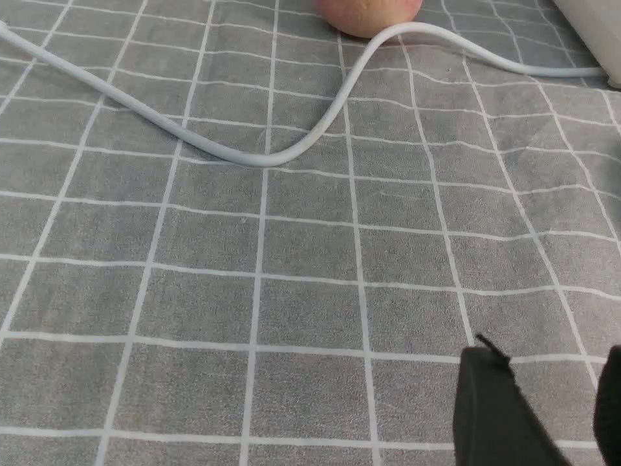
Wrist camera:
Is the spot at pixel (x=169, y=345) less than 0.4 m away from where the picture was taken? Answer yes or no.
yes
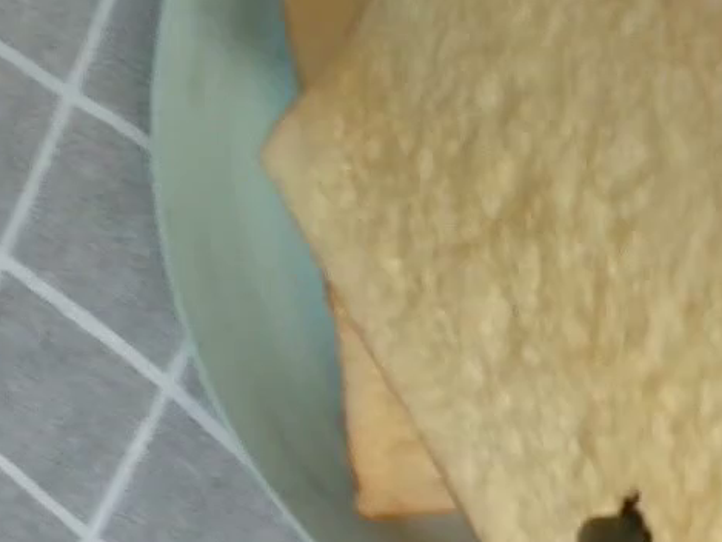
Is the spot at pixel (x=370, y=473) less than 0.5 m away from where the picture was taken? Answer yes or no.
yes
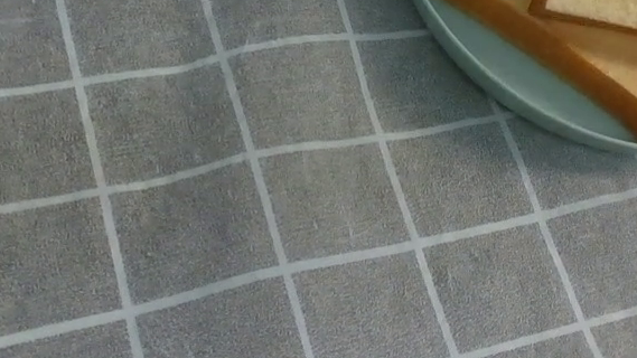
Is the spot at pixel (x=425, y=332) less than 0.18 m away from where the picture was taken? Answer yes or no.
no
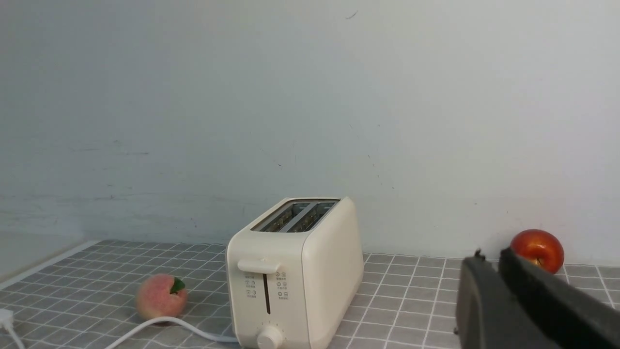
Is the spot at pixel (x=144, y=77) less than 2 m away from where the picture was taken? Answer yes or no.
yes
